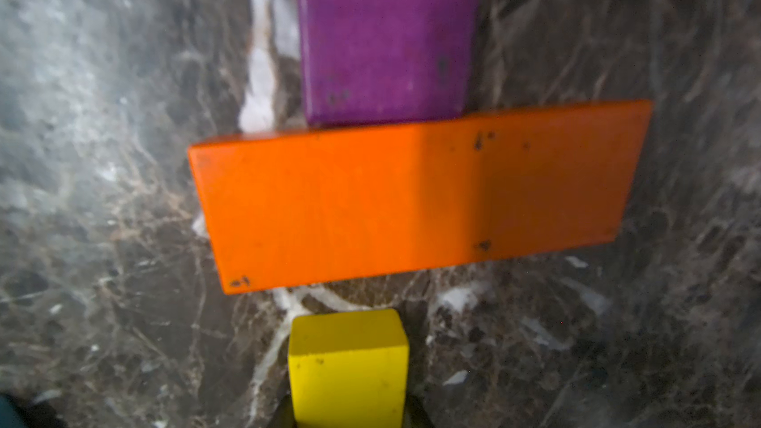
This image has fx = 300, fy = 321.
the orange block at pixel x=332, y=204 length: 0.087 m
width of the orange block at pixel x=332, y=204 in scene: 0.028 m
